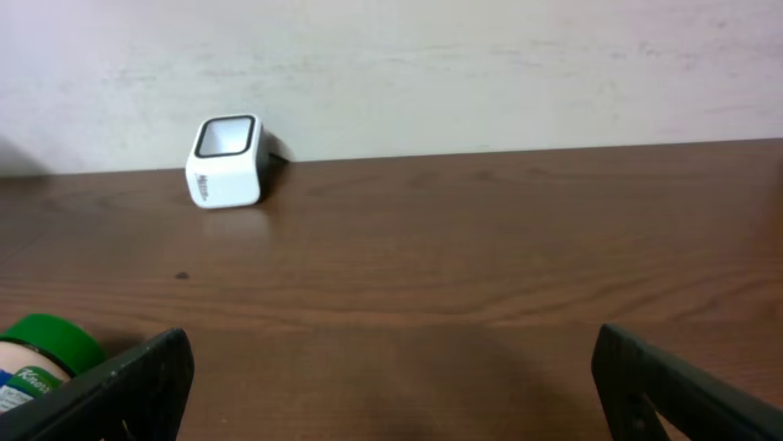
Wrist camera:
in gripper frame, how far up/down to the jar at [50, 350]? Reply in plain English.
For the arm to point straight at the jar at [50, 350], its up/down shift in the tool frame is 10.9 centimeters down.
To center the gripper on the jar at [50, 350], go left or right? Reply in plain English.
To reach the jar at [50, 350], the hand has to go left.
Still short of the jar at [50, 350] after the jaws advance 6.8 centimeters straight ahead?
yes
